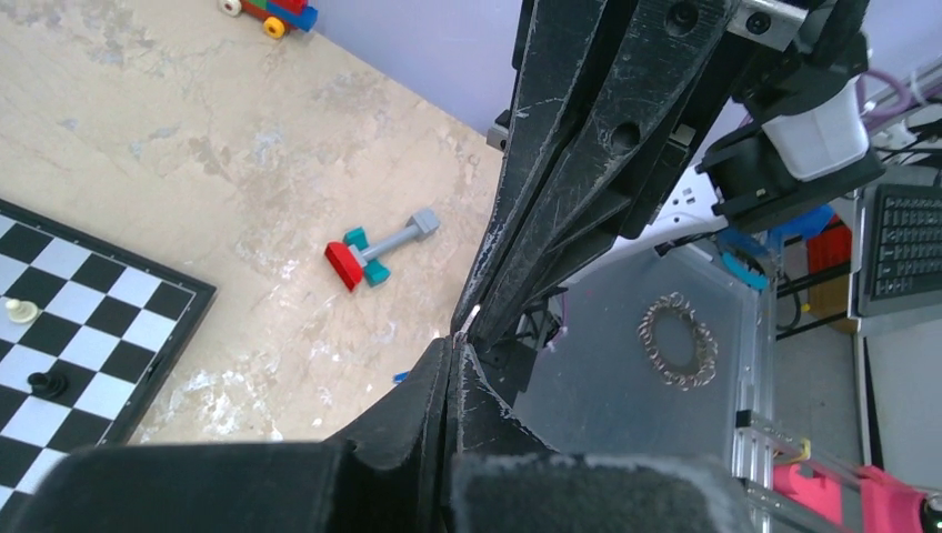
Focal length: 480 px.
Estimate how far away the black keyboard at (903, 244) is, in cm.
55.4
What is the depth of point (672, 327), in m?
0.814
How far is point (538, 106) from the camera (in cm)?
14.3
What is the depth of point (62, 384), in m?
0.441
